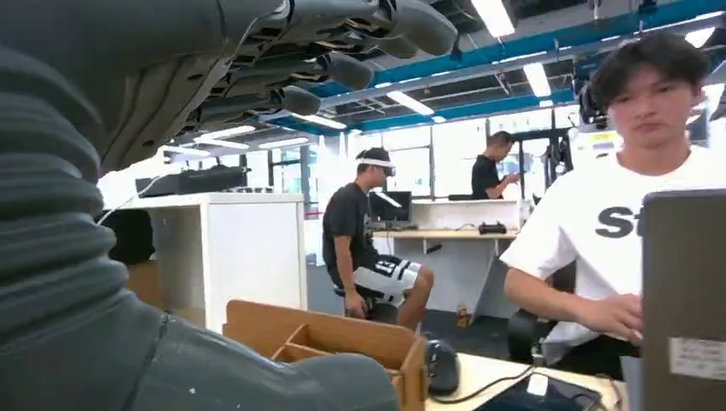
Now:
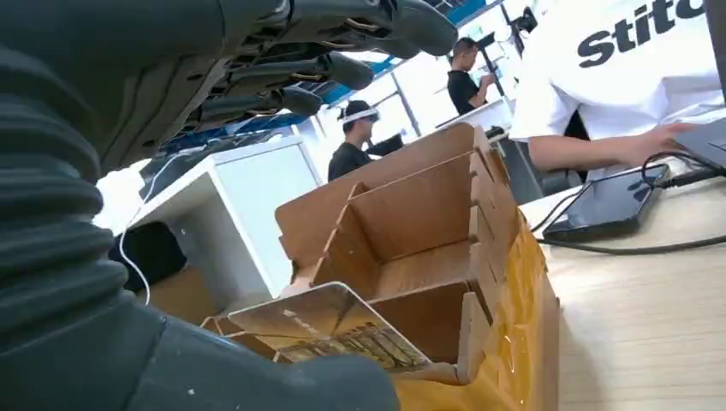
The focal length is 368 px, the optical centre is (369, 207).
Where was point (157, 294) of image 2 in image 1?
hidden
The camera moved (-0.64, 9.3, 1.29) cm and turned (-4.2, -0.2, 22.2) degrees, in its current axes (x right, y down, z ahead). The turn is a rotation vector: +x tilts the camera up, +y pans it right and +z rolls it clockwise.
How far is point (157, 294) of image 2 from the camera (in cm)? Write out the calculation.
In image 1: hidden, so can't triangulate
Depth ≈ 70.9 cm
